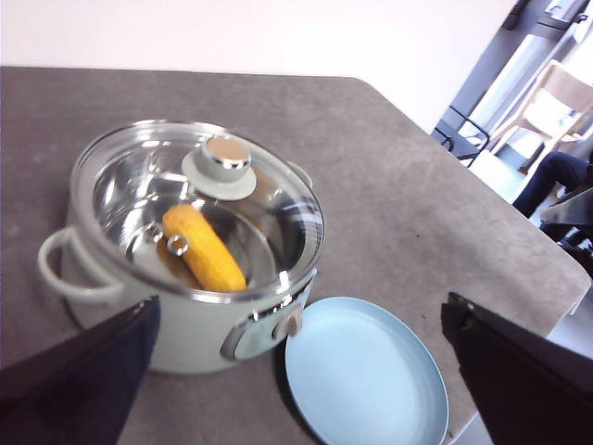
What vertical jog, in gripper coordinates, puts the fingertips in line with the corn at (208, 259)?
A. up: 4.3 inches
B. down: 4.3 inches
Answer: B. down: 4.3 inches
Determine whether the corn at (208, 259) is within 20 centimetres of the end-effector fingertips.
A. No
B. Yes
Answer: A. No
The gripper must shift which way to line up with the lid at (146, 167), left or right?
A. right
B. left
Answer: B. left
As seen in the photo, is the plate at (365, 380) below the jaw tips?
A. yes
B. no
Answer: A. yes
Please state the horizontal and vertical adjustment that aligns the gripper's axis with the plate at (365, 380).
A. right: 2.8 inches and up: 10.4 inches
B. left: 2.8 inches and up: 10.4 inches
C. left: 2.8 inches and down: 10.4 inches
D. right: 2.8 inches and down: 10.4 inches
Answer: D. right: 2.8 inches and down: 10.4 inches
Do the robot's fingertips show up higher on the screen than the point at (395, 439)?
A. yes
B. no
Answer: A. yes
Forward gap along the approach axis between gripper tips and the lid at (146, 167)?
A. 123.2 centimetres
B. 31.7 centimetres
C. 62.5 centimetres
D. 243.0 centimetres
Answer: B. 31.7 centimetres
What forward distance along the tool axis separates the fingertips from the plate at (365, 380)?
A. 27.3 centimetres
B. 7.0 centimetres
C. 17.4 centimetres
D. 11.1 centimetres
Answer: A. 27.3 centimetres
